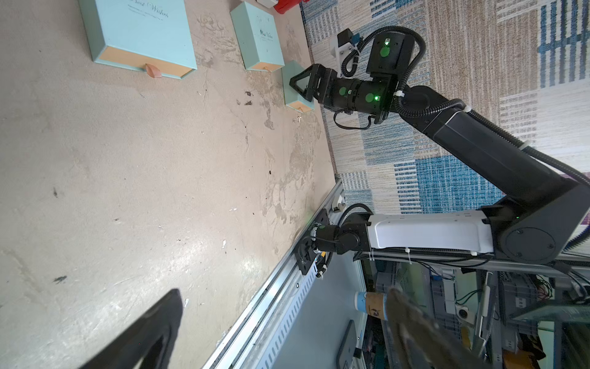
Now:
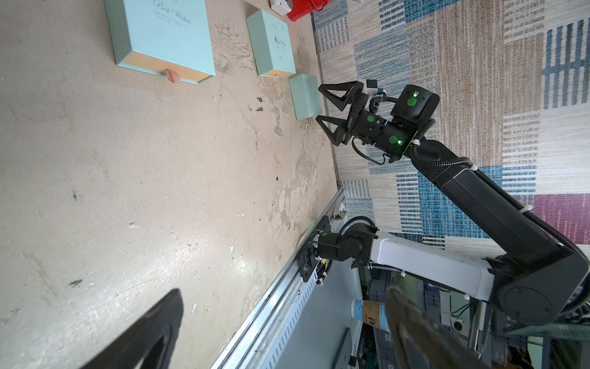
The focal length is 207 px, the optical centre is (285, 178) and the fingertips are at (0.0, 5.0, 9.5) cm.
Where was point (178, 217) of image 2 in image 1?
[165, 213]
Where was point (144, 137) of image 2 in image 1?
[126, 134]
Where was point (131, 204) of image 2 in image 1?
[115, 200]
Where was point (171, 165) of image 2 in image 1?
[156, 161]
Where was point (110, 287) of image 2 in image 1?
[97, 283]
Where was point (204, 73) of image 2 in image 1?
[184, 66]
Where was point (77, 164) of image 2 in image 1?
[56, 161]
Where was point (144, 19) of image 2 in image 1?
[118, 13]
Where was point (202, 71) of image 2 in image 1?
[182, 65]
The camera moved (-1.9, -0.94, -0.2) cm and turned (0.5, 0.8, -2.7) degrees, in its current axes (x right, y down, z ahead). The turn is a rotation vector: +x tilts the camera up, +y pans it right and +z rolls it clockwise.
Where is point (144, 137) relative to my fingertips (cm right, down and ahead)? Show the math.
Match in image 1: (126, 134)
Lens distortion: small
With the camera's turn undone = (126, 134) rotated by (-0.5, -0.8, 2.7) degrees = (124, 128)
Parallax in x = 124 − 144 = -20 px
Pixels from centre = 124 − 285 = -161 px
Depth = (focal length × move right − pixels from centre × move ahead) ÷ parallax = (207 × (-1.9) − (-161) × (-0.2)) ÷ (-20) = (-393.3 − 32.2) ÷ (-20) = -425.5 ÷ (-20) = 21.3 cm
Right of the camera ≈ -14.5 cm
Down from the camera ≈ -3.9 cm
From the fingertips = (right, down, depth) − fingertips = (-14.5, -3.9, 21.3) − (0.0, 5.0, 9.5) = (-14.5, -8.9, 11.8) cm
Between the fingers? no
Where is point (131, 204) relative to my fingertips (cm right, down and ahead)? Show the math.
Match in image 1: (115, 200)
Lens distortion: small
With the camera's turn undone = (115, 200) rotated by (-0.5, -0.8, 2.7) degrees = (109, 194)
Parallax in x = 109 − 131 = -22 px
Pixels from centre = 109 − 285 = -176 px
Depth = (focal length × move right − pixels from centre × move ahead) ÷ parallax = (207 × (-1.9) − (-176) × (-0.2)) ÷ (-22) = (-393.3 − 35.2) ÷ (-22) = -428.5 ÷ (-22) = 19.5 cm
Right of the camera ≈ -14.6 cm
Down from the camera ≈ 2.3 cm
From the fingertips = (right, down, depth) − fingertips = (-14.6, 2.3, 19.5) − (0.0, 5.0, 9.5) = (-14.6, -2.7, 10.0) cm
Between the fingers? no
